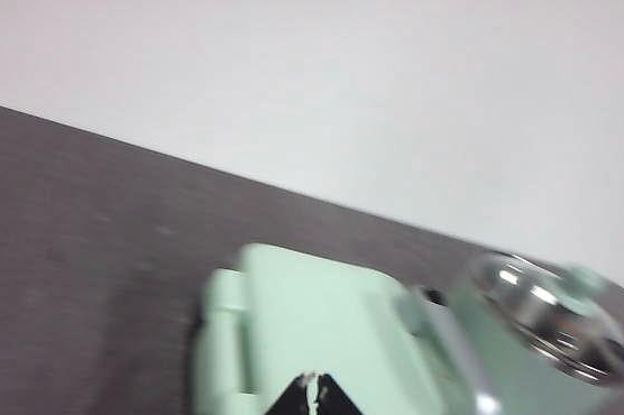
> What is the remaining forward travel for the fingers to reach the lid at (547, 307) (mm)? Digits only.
279
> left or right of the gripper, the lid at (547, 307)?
right
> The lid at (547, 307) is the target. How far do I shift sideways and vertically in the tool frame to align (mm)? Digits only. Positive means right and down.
(192, 106)
